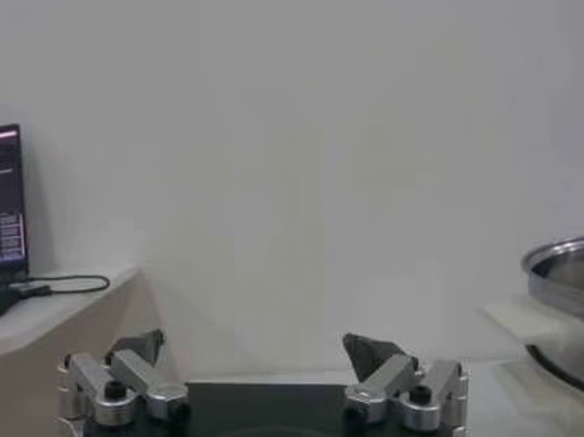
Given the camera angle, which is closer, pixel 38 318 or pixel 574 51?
pixel 38 318

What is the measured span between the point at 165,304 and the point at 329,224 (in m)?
0.303

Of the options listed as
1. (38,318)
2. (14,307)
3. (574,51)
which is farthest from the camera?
(574,51)

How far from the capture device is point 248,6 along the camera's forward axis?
71.4 centimetres

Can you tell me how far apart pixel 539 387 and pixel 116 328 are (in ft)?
2.056

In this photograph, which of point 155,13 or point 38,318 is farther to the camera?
point 155,13

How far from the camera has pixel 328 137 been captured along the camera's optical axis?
726 mm

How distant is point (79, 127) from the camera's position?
73.8cm

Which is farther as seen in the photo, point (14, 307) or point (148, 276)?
point (148, 276)

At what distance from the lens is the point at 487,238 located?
2.400 ft

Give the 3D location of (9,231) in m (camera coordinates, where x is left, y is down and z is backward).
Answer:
(0.463, 0.021, -0.707)

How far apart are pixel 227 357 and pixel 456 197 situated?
441 millimetres

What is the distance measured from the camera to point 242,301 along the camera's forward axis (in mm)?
751

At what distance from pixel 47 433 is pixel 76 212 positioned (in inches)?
16.15

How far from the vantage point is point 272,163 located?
28.82 inches

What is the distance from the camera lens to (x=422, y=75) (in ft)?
2.347

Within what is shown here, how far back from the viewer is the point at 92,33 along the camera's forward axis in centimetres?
72.5

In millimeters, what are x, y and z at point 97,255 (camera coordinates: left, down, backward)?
(331, 62, -754)

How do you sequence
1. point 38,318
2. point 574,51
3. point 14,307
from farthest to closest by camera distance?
point 574,51, point 14,307, point 38,318

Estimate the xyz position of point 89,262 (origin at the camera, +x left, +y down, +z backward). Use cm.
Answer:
(34.7, 7.5, -75.6)

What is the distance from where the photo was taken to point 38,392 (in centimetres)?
77.8

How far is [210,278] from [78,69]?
41.0 cm

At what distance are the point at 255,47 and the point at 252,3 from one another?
0.216ft
